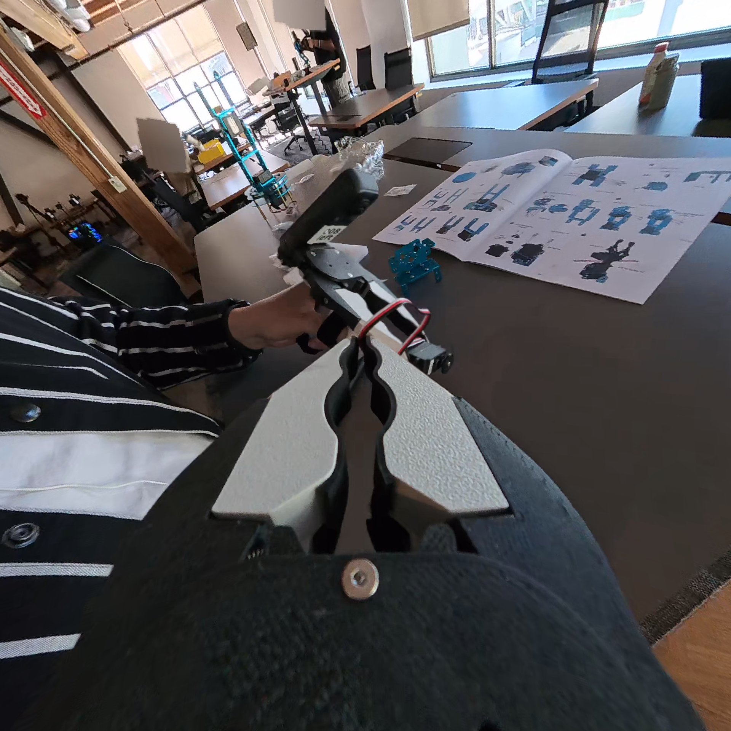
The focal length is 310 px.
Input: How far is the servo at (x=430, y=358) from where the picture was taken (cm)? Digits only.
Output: 28
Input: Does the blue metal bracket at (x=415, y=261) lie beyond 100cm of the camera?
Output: no
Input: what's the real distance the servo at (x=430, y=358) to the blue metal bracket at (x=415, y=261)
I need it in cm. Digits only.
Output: 19
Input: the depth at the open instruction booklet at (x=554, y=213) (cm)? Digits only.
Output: 43
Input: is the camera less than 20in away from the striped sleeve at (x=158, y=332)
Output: yes
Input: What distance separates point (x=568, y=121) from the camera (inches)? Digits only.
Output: 80
